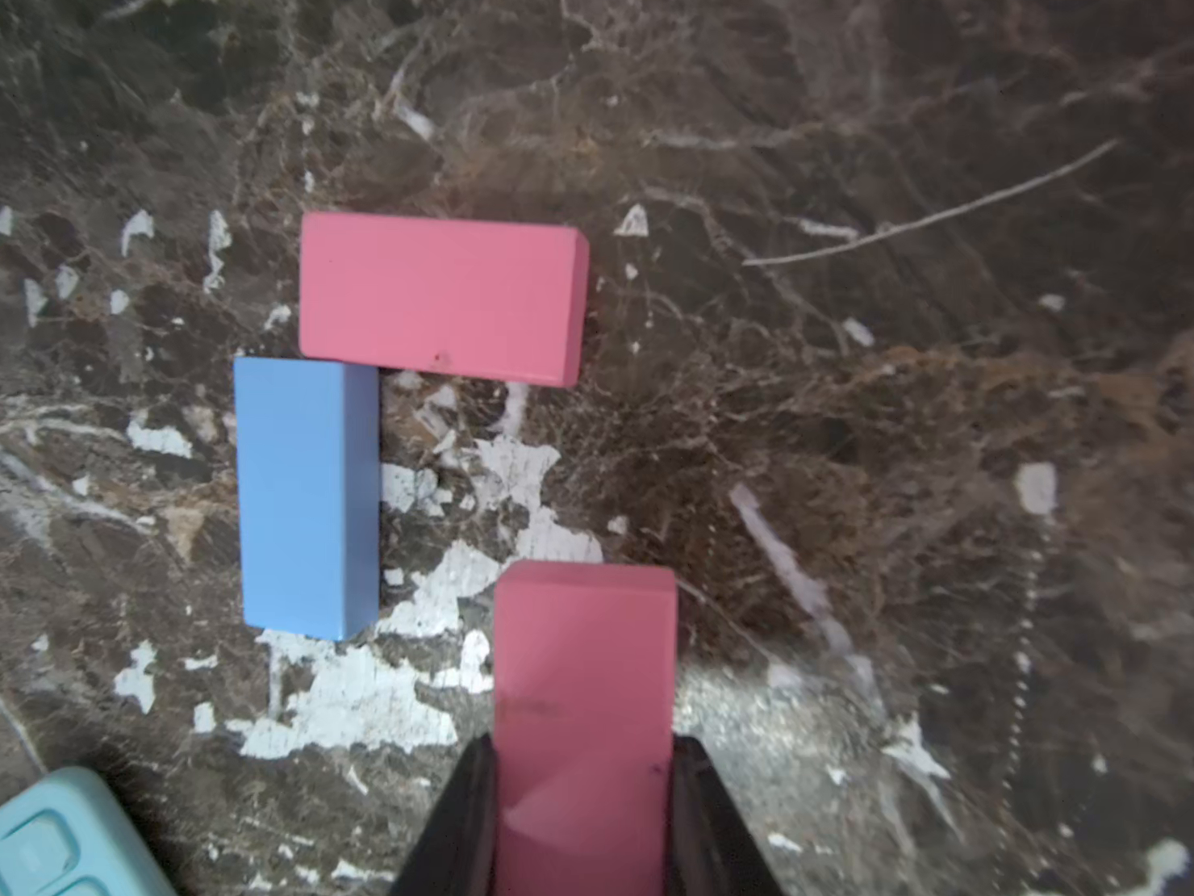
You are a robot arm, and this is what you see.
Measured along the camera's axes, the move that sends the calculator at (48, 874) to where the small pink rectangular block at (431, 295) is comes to 12.3 centimetres to the right, 14.3 centimetres up and 4.6 centimetres back.
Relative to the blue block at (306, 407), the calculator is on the left in the image.
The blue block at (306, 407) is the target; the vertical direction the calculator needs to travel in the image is up.
